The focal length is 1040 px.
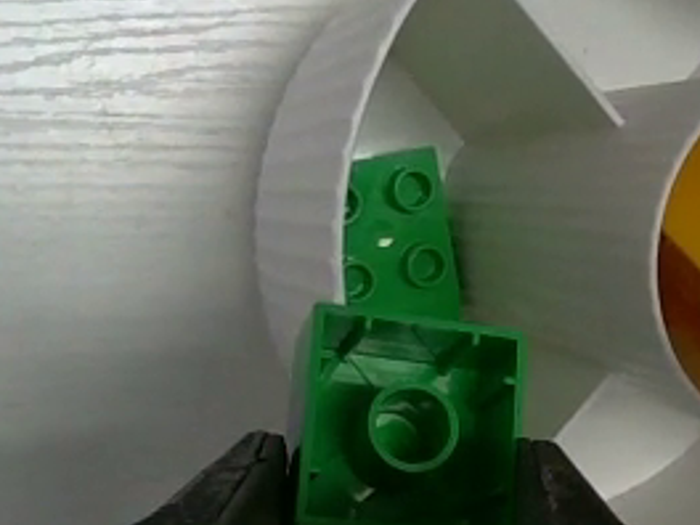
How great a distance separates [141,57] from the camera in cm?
24.9

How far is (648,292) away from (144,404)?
0.138 meters

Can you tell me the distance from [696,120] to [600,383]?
1.94 inches

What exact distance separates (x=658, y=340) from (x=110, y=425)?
0.469ft

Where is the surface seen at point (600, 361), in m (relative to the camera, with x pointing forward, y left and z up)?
(0.179, -0.044, -0.017)

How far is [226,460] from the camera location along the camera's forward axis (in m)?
0.134

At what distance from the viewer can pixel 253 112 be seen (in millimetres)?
257

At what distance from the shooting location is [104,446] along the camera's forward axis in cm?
25.2

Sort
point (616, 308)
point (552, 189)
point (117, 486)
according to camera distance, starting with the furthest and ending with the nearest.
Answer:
point (117, 486), point (552, 189), point (616, 308)

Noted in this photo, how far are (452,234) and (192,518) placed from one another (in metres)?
0.130

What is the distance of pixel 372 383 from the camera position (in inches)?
5.78

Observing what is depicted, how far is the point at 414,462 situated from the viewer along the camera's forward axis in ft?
0.466

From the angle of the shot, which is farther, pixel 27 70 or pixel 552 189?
pixel 27 70

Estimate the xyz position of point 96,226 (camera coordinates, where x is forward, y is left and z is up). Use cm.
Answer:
(24.9, 5.8, 0.8)

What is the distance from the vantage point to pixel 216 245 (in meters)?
0.256

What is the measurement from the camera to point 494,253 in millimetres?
209

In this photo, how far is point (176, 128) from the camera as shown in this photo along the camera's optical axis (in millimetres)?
252

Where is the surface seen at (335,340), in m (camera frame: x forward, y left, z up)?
(0.148, 0.002, -0.011)

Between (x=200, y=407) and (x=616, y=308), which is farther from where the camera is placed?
(x=200, y=407)

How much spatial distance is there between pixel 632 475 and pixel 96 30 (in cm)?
17.1

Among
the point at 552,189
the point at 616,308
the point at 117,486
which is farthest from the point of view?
the point at 117,486

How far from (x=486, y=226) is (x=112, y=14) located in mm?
101
